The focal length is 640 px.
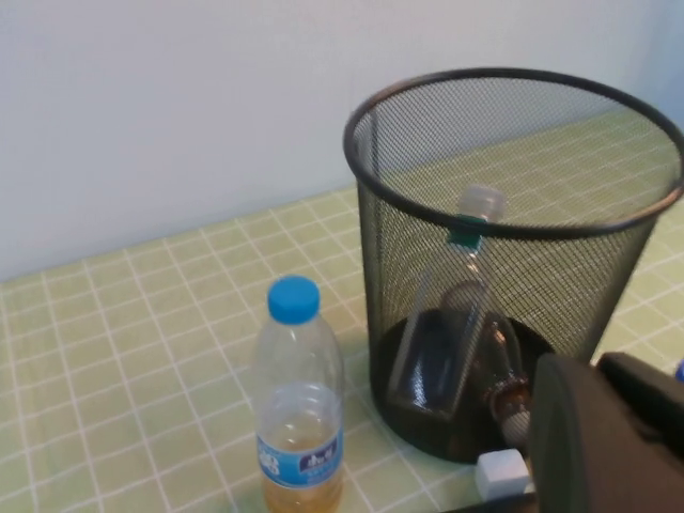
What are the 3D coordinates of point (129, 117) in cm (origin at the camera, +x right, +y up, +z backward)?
(-23.2, 16.6, -72.4)

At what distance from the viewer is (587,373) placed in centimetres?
10.1

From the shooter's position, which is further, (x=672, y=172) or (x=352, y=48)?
(x=352, y=48)

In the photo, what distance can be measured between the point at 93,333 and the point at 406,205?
17.56 inches

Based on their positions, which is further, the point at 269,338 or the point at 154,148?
the point at 154,148

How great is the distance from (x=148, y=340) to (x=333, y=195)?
341mm

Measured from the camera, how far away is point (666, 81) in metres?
1.10

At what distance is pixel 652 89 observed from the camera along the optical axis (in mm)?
1094

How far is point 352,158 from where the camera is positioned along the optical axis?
17.02 inches

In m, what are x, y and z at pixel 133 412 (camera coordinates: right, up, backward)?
(-0.193, -0.138, -0.611)

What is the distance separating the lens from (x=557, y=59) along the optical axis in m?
0.96

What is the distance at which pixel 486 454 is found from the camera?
0.52 metres

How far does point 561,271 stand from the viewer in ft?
1.32

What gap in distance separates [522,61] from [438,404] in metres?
0.60

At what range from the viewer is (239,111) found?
2.556 feet

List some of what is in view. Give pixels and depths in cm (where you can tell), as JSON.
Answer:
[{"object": "short bottle", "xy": [502, 369], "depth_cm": 47.9}, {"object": "taller bottle", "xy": [470, 214]}]

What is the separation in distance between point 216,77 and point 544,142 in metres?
0.40

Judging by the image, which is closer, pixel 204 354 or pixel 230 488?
pixel 230 488
